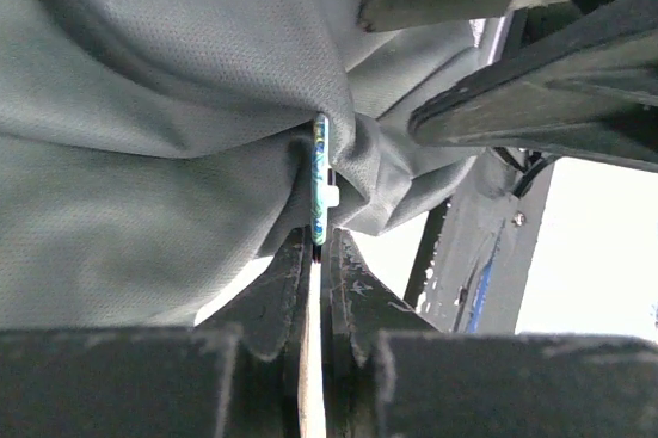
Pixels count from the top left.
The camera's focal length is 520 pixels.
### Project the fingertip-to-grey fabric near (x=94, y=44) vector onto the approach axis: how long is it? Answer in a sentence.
The fingertips would come level with the grey fabric after a forward move of 0.03 m.

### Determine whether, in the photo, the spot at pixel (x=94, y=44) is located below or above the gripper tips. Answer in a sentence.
In the photo, the spot at pixel (x=94, y=44) is above the gripper tips.

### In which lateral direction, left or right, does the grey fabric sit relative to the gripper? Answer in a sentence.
To grasp the grey fabric, the jaws have to slide left.

